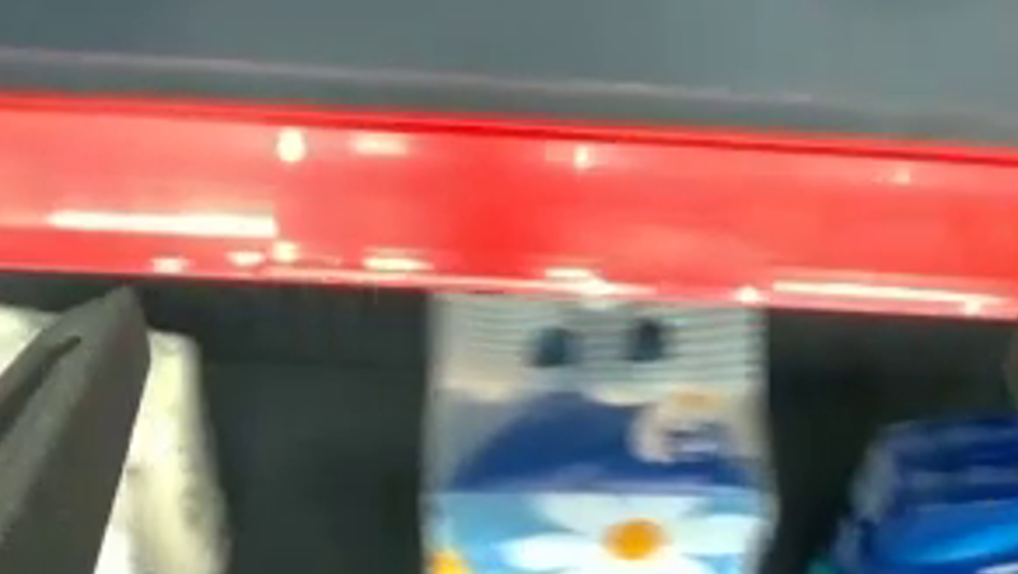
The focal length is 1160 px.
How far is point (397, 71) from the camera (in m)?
0.27
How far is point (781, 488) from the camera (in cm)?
69.9
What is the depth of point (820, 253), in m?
0.27
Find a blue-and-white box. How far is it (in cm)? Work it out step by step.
Pixel: (592, 547)
Edge pixels: (426, 504), (772, 516)
Size in pixels = √((772 - 426)² + (516 - 504)²) = 346 px
Actual size ≈ 14.1 cm
Distance from the camera = focal length · actual size / size in pixels = 1160 · 14.1 / 346 = 47.3 cm
